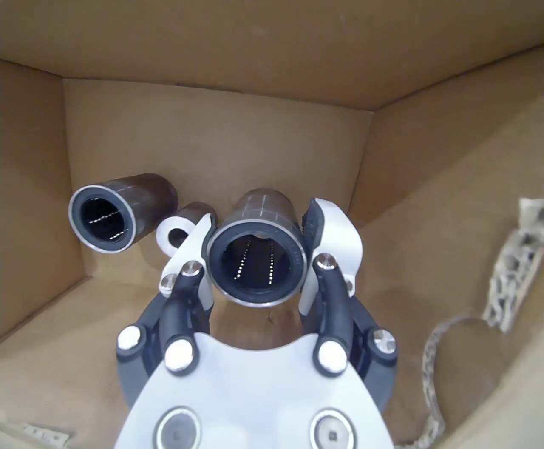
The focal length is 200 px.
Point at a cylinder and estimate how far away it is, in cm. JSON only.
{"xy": [110, 215], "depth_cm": 16.4}
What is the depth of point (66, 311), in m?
0.187
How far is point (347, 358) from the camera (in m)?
0.053
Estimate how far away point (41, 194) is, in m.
0.174
